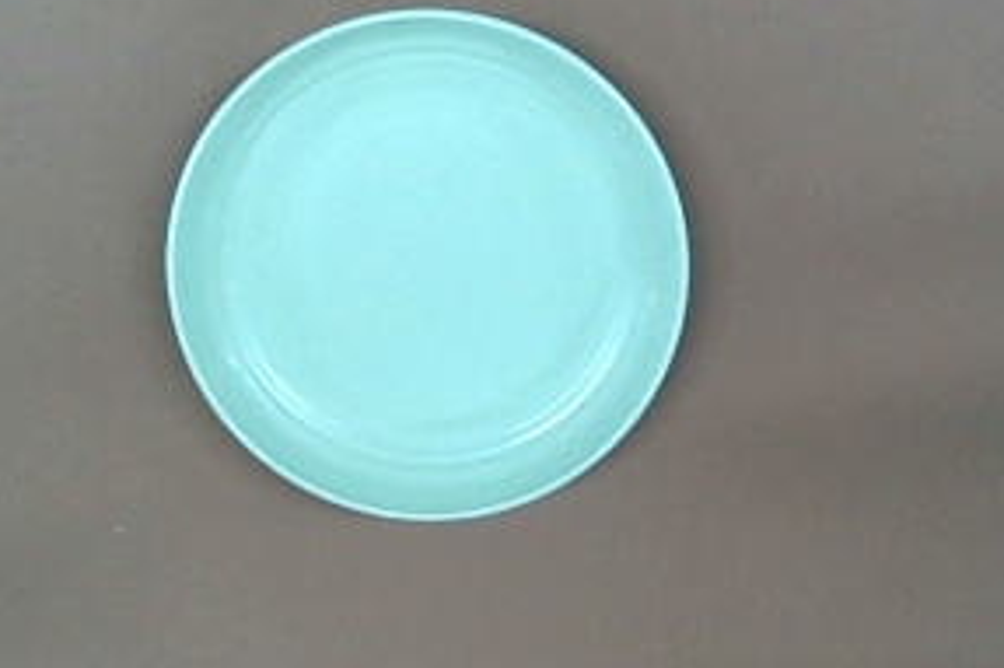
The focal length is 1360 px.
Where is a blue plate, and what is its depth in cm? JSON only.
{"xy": [432, 257], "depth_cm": 53.5}
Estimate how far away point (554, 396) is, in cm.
54.8
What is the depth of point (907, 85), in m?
0.528
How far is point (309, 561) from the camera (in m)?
0.570
